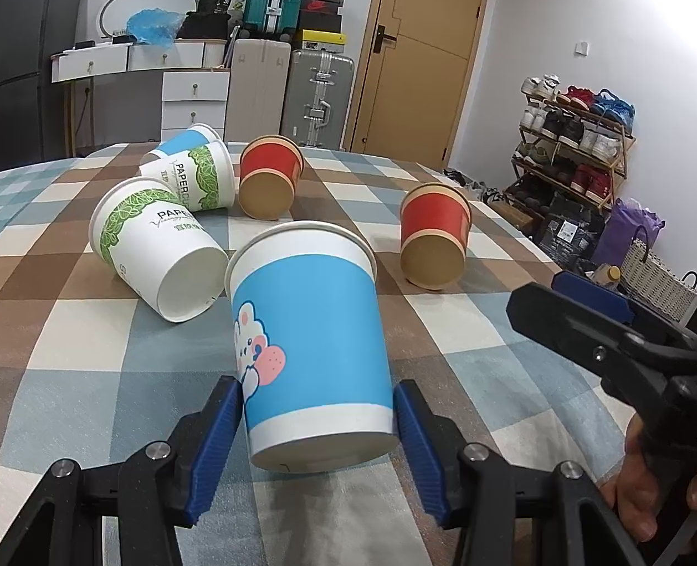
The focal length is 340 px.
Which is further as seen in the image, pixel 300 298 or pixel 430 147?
pixel 430 147

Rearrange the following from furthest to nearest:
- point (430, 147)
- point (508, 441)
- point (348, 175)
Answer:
1. point (430, 147)
2. point (348, 175)
3. point (508, 441)

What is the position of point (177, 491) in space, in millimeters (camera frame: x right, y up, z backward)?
(-41, -50, -64)

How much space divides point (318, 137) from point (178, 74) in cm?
90.4

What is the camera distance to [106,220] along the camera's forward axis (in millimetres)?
200

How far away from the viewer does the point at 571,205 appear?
171.2 centimetres

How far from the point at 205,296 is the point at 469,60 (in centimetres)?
349.2

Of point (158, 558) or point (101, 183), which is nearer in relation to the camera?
point (158, 558)

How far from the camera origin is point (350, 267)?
141 millimetres

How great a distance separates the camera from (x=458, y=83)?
275.4 centimetres

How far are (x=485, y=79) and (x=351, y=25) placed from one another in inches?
55.15

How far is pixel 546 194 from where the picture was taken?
2.092m

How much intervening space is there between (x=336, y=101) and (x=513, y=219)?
1.339 m

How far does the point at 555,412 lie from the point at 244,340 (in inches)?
8.91

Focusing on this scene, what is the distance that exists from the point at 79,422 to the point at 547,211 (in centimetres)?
244.0

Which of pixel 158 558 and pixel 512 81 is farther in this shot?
pixel 512 81

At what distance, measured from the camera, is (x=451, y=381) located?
0.716 feet

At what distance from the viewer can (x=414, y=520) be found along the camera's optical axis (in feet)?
0.447

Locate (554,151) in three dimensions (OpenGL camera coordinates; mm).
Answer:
(1420, 910, -1901)

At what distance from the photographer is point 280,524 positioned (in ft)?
0.403

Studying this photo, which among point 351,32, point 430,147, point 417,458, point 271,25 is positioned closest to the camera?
point 417,458

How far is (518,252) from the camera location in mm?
448

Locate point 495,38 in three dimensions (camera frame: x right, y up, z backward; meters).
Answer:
(1.479, 2.394, -2.474)
